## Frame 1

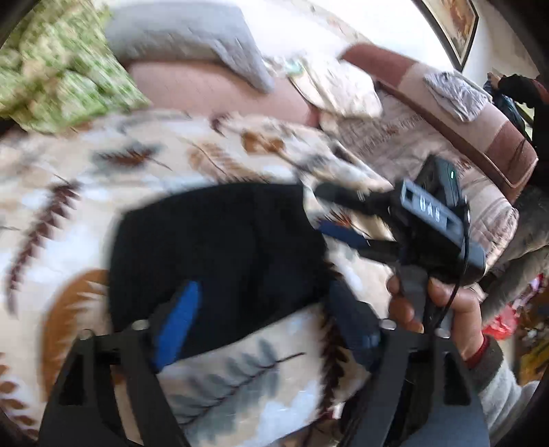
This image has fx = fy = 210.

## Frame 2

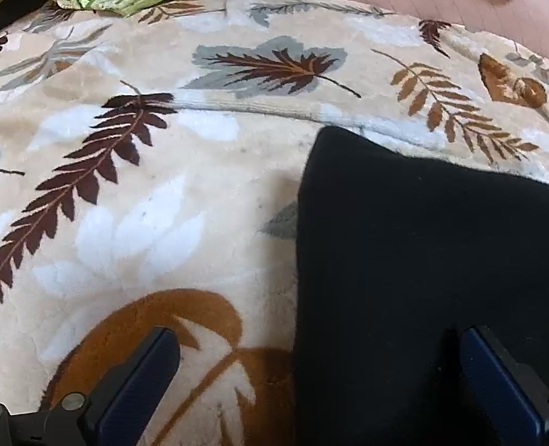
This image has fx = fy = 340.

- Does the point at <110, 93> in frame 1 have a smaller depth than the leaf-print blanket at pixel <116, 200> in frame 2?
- no
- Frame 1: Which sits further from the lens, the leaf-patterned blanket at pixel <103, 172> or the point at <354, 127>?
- the point at <354, 127>
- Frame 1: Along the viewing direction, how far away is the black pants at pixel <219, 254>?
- 22.8 cm
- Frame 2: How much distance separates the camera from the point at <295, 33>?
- 32.9 cm
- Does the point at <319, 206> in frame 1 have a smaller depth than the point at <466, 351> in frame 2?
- no
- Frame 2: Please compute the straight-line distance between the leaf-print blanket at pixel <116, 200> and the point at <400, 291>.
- 15.8 cm
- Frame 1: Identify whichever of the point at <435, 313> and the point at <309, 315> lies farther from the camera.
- the point at <309, 315>
